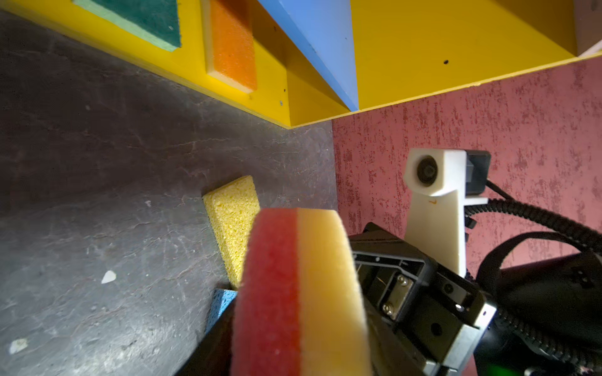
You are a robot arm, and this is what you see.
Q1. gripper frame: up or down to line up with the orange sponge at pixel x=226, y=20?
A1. up

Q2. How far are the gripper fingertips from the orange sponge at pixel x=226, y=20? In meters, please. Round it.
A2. 0.30

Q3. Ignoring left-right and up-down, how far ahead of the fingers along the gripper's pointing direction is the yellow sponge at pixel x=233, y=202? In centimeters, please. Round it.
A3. 17

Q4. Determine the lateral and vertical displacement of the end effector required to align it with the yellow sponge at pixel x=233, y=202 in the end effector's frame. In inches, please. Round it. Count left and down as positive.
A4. +3, +2

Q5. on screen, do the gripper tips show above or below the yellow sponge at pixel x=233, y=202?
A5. below

